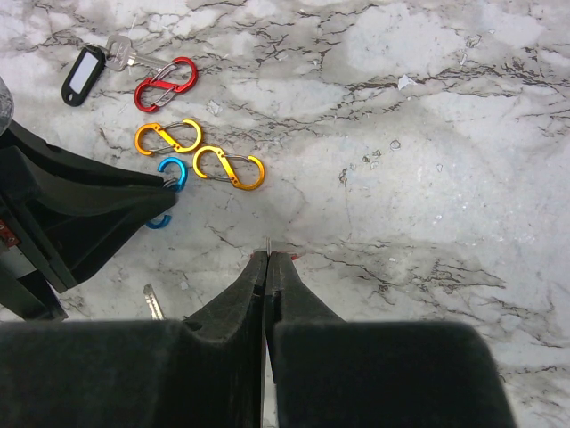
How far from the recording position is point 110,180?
0.192 meters

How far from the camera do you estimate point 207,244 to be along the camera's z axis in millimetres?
238

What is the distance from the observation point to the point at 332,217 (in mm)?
219

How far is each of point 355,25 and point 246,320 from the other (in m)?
0.202

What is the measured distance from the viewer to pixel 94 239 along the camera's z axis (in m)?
0.191

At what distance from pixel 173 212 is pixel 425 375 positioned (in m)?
0.232

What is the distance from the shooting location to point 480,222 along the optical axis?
19.9 cm

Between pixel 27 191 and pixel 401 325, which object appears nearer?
pixel 401 325

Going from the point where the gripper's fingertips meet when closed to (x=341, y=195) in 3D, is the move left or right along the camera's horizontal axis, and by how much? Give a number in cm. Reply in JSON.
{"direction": "right", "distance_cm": 4.1}

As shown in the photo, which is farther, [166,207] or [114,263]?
[114,263]

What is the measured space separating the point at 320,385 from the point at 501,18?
23.9 centimetres

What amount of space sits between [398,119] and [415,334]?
19.6 cm

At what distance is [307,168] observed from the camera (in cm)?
22.2

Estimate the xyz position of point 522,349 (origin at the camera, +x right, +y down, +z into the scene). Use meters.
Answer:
(0.133, 0.075, 0.195)

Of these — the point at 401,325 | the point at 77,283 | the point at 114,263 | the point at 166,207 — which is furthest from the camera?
the point at 114,263

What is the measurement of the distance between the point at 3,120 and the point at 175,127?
0.383 ft

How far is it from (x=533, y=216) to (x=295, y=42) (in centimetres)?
17.5

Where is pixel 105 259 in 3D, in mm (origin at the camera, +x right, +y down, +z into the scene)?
(-109, 26, 209)

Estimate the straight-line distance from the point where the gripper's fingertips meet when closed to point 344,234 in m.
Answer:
0.080

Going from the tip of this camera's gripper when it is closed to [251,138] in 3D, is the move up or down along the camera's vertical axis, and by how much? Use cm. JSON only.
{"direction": "up", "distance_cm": 6.9}

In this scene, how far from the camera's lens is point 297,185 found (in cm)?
22.3

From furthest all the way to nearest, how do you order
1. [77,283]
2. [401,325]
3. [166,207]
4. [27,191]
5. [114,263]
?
[114,263] → [166,207] → [77,283] → [27,191] → [401,325]

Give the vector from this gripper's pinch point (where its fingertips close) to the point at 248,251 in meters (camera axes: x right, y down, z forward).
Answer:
(-0.018, 0.005, 0.082)

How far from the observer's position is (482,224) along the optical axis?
199 mm

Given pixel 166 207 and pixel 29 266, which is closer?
pixel 29 266

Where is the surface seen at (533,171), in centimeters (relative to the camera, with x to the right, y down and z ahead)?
(13.7, -2.4, 19.2)

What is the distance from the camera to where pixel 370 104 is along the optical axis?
21.2cm
